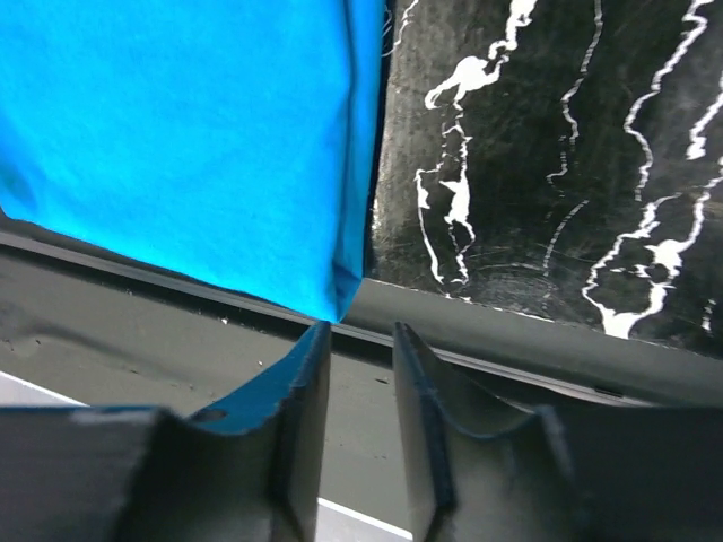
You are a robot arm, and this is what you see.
Please say if the blue cloth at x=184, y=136 is on the left or right of the tool.
Left for the blue cloth.

How far does the TCP still need to travel forward to reach the level of the blue cloth?
Looks like 0.064 m.

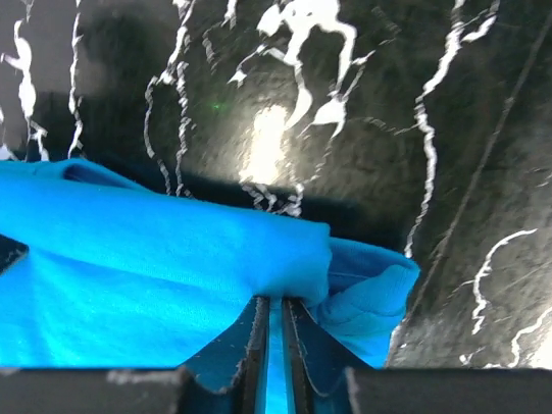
Please say if the blue cloth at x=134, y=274 is on the left or right of the tool.
Left for the blue cloth.

How far does the TCP still need to travel forward to reach the level of the blue cloth?
Looks like 0.010 m.

